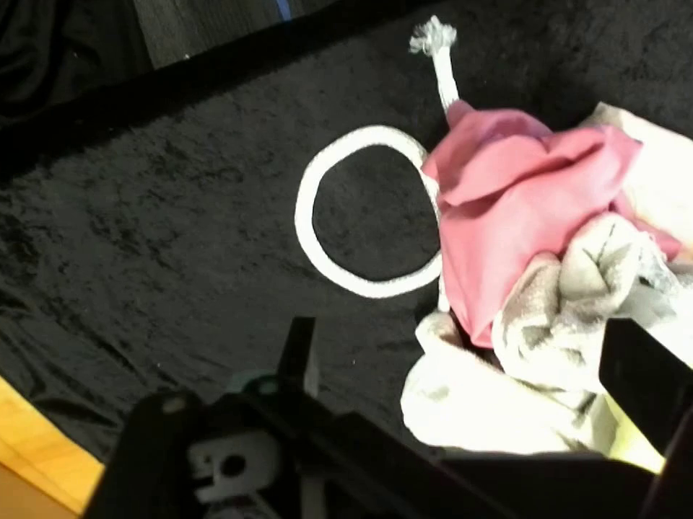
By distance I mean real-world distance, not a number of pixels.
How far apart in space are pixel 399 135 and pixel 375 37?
0.070 meters

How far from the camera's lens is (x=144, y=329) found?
0.504 metres

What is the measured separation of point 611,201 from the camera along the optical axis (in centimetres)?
34.2

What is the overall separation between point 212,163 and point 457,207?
0.191 metres

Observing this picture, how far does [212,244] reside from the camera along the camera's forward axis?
45.3 cm

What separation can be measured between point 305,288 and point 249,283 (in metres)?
0.050

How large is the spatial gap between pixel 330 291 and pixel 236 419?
368mm

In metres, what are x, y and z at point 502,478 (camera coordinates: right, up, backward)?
(0.027, -0.037, -0.089)

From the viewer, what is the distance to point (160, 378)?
21.18 inches

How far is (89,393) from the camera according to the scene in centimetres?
54.7

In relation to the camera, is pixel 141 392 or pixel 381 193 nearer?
pixel 381 193

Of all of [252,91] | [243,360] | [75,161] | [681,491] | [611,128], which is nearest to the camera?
[681,491]

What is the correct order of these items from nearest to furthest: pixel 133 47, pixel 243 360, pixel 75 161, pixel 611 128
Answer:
pixel 611 128
pixel 75 161
pixel 243 360
pixel 133 47

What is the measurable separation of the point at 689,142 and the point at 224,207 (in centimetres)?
36.2

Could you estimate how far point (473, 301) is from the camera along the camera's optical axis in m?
0.393

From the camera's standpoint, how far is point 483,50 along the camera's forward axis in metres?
0.369

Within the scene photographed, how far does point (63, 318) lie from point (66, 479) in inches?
9.90

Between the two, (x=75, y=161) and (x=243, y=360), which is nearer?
(x=75, y=161)

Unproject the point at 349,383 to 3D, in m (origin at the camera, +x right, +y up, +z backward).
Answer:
(0.004, -0.128, -0.544)

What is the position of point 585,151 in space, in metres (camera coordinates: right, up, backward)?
(0.142, 0.064, -0.312)

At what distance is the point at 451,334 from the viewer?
46.4cm

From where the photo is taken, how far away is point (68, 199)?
43.1 centimetres

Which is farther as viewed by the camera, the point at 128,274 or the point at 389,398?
the point at 389,398
